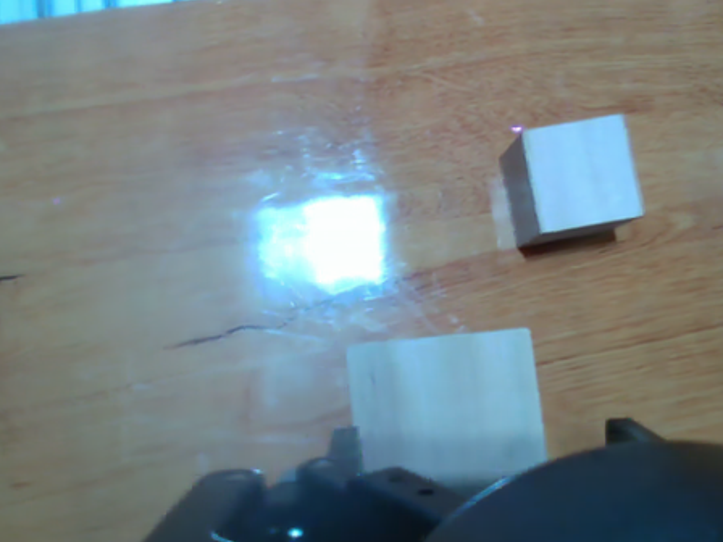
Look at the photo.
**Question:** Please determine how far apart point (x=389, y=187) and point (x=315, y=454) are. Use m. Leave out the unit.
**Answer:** 0.174

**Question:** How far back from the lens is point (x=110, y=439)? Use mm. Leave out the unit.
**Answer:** 449

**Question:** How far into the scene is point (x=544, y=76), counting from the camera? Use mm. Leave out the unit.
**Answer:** 478

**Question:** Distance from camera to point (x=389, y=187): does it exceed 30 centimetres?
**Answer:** yes

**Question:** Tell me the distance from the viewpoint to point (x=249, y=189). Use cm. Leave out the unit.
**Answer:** 46.7

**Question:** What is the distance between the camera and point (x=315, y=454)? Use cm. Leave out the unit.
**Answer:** 45.0

